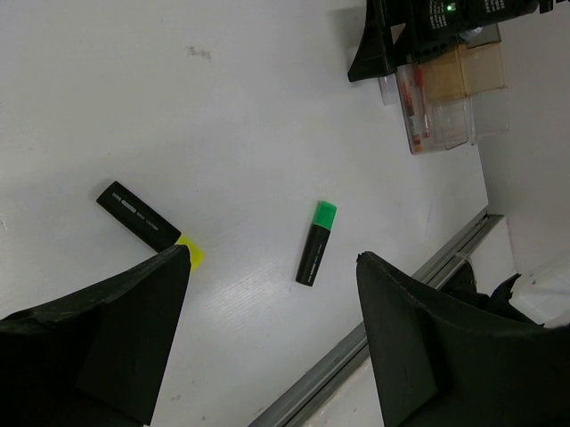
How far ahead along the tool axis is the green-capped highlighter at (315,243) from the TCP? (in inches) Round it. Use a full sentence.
The forward distance from the fingertips along the tool axis to the green-capped highlighter at (315,243) is 6 inches.
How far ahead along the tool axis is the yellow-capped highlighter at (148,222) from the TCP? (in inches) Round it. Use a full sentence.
The forward distance from the fingertips along the tool axis to the yellow-capped highlighter at (148,222) is 4 inches.
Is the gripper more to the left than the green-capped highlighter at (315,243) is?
Yes
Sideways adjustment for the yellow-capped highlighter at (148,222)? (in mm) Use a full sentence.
Seen from the wrist camera, the yellow-capped highlighter at (148,222) is offset from the fingertips by 113 millimeters left.
